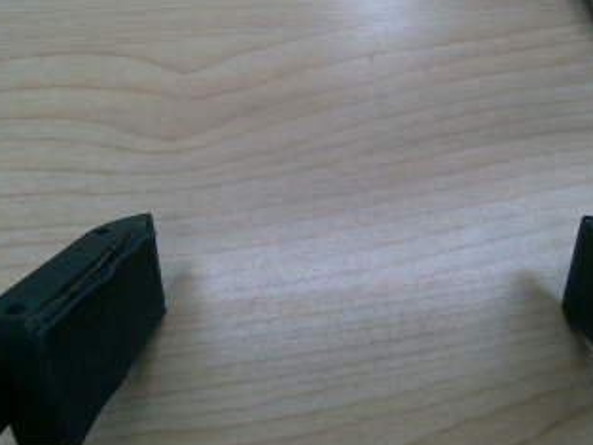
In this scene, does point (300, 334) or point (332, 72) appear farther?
point (332, 72)

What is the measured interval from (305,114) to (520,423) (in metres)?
0.091

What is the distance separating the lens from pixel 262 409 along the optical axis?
0.085 meters

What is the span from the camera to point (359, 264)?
0.097m

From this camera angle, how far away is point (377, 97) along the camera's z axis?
11.8 cm

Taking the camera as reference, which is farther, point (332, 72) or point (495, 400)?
point (332, 72)

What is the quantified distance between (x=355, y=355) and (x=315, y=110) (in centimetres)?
6.7

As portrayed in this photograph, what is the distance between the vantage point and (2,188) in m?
0.111

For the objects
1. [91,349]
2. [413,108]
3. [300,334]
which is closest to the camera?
[91,349]

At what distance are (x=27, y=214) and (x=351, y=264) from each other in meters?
0.083

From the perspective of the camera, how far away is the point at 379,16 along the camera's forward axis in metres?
0.132

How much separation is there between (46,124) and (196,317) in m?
0.074

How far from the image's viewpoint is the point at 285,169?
0.358 feet

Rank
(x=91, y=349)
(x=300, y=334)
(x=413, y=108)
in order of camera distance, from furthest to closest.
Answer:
(x=413, y=108) → (x=300, y=334) → (x=91, y=349)

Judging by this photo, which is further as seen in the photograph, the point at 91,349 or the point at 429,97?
the point at 429,97

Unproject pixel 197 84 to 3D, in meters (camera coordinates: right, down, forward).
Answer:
(-0.029, -0.041, 0.123)

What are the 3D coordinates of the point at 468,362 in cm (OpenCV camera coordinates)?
(3.7, 3.0, 8.6)

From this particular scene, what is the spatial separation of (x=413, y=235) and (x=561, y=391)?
0.045 metres

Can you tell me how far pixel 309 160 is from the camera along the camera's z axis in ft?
0.361

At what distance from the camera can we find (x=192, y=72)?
0.125 m

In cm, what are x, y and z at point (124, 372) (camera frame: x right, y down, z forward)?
(-3.0, 2.6, 7.4)

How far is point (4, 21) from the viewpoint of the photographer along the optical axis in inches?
5.46
